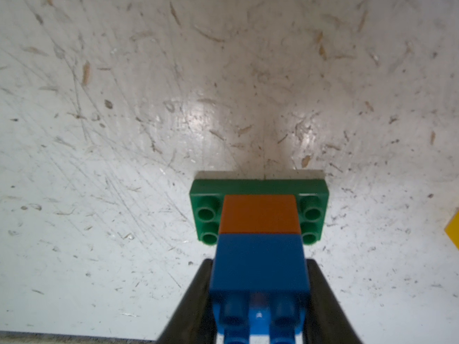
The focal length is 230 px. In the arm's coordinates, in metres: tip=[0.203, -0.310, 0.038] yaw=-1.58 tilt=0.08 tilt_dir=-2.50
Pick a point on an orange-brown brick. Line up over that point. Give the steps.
Orange-brown brick: pixel (252, 214)
Where the gripper would land: (259, 271)
Offset right in the image ≈ -0.002 m
Offset up in the image ≈ 0.021 m
Image right, in the arm's axes = (cos(yaw), sin(yaw)) = (cos(-1.58), sin(-1.58)) = (-0.009, -1.000)
Image up, in the arm's axes = (-sin(yaw), cos(yaw)) = (1.000, -0.009)
Move = offset right × image right + offset up × image up = -0.002 × (-0.009, -1.000) + 0.021 × (1.000, -0.009) = (0.021, 0.002) m
New position = tip + move = (0.203, -0.310) + (0.021, 0.002) = (0.224, -0.308) m
Distance to move = √(0.021² + 0.002²) = 0.021 m
Lined up before moving (within 0.02 m)? 0.021 ≥ 0.02, so no
